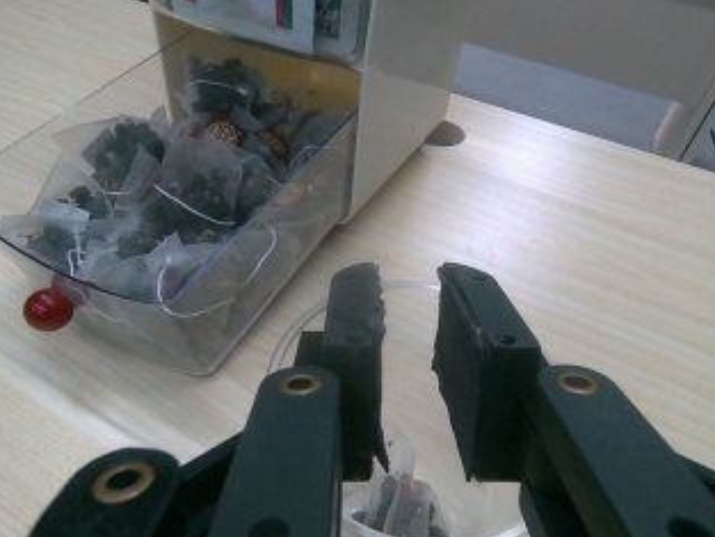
<question>Depth reading at point [704, 74] (cm)?</question>
<answer>Depth: 123.9 centimeters.</answer>
<question>From where the camera is, is point [1, 277] the more distant one compared to point [574, 215]?</question>
<answer>nope</answer>
<question>Could you estimate how far point [304, 302] is from the camera (cm)?</question>
<answer>I'd say 25.6 centimeters.</answer>
<question>Length of the straight line joining point [378, 117] and point [704, 74] (cm)?</question>
<answer>Around 137.9 centimeters, point to point.</answer>
<question>Is point [378, 117] more than 10 centimeters from where the picture was taken?</question>
<answer>yep</answer>
<question>Tell me how far into the scene point [512, 275] sits, measured from the camera. I need it in cm.</question>
<answer>Point [512, 275] sits about 28.6 centimeters away.</answer>
<question>Estimate depth: point [615, 307]. I need it in cm.</question>
<answer>I'd say 27.5 centimeters.</answer>
